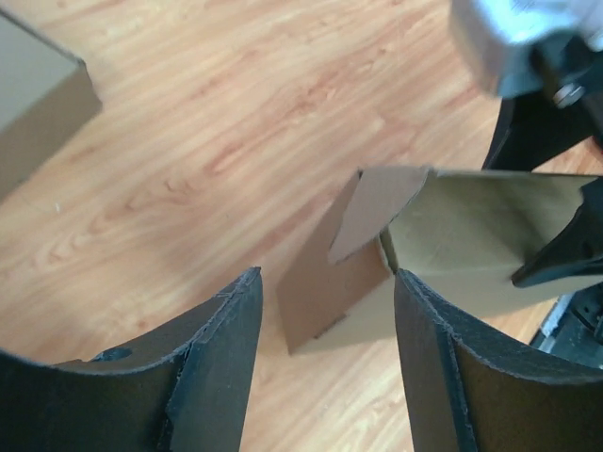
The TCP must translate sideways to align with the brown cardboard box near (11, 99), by 25.2 cm to the left.
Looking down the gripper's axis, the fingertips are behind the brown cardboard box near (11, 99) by 19.8 cm.
